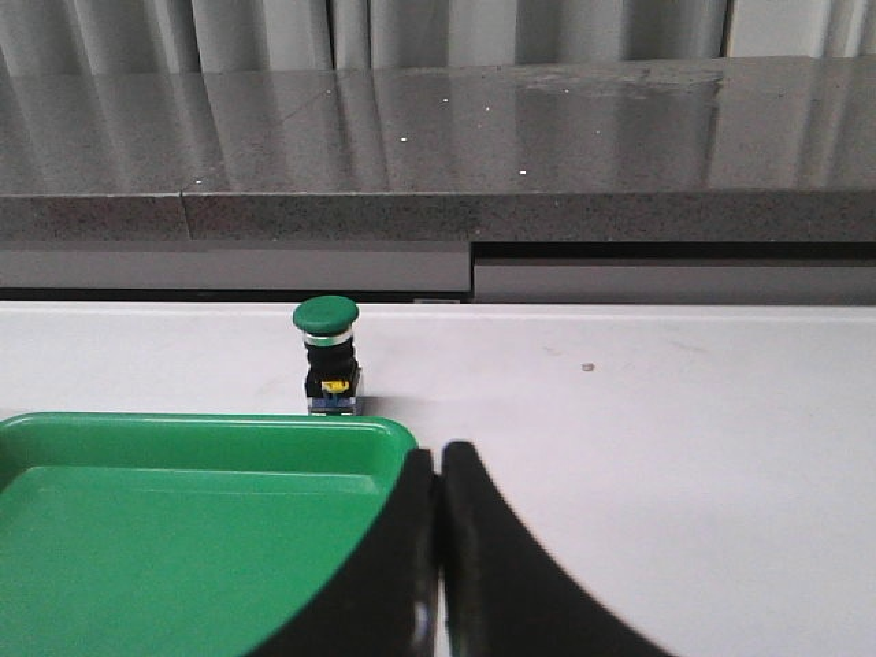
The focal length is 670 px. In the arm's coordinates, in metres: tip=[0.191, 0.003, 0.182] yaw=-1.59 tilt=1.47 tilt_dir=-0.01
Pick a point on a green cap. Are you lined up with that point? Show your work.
Green cap: at (323, 315)
Where the gripper would land if it went straight down: below the picture
Offset right in the picture: about -0.073 m
Offset up in the picture: about 0.258 m
Picture right, in the arm's axes = (cos(yaw), sin(yaw)) = (cos(-1.59), sin(-1.59)) = (-0.019, -1.000)
Picture up, in the arm's axes = (-sin(yaw), cos(yaw)) = (1.000, -0.019)
Move = offset right * picture right + offset up * picture up = -0.073 * (-0.019, -1.000) + 0.258 * (1.000, -0.019) = (0.259, 0.068) m
New position = tip + move = (0.191, 0.003) + (0.259, 0.068) = (0.450, 0.071) m
Distance to move = sqrt(0.259^2 + 0.068^2) = 0.268 m
Lined up (within 0.02 m)? 0.268 >= 0.02, so no
